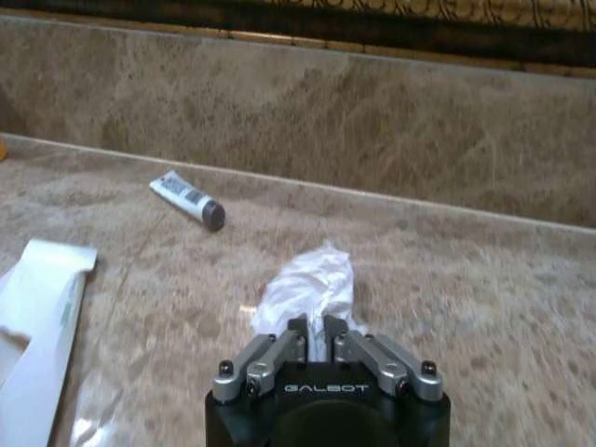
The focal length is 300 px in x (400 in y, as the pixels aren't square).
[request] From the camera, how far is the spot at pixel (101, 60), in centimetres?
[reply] I'd say 38.1 centimetres.
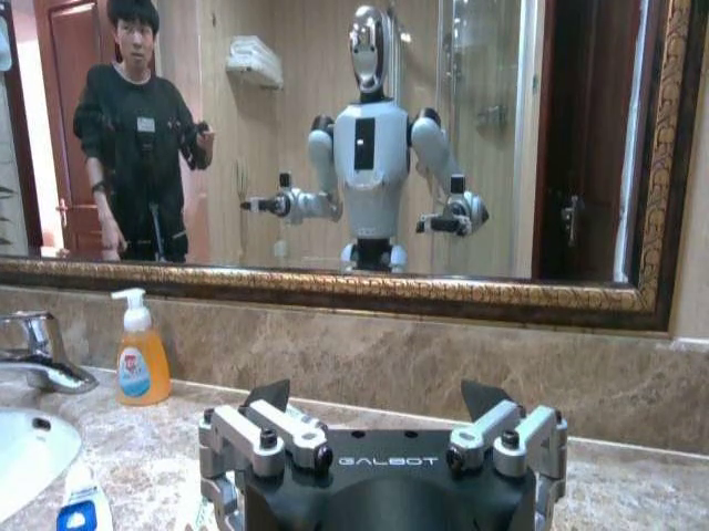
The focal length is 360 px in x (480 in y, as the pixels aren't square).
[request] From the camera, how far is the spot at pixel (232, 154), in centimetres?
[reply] I'd say 240.2 centimetres.
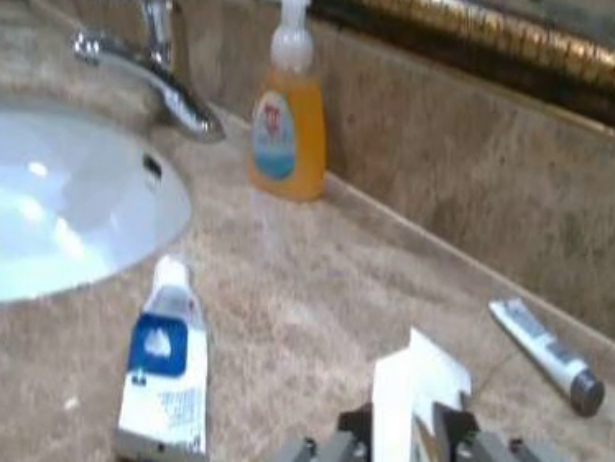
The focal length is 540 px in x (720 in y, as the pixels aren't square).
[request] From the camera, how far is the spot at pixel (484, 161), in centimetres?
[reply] I'd say 50.1 centimetres.
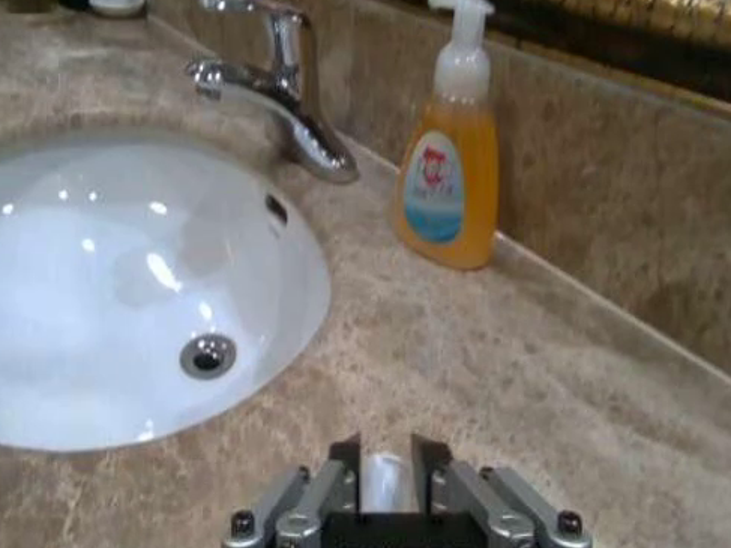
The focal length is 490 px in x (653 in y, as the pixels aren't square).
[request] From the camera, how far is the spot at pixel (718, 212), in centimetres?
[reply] I'd say 33.6 centimetres.
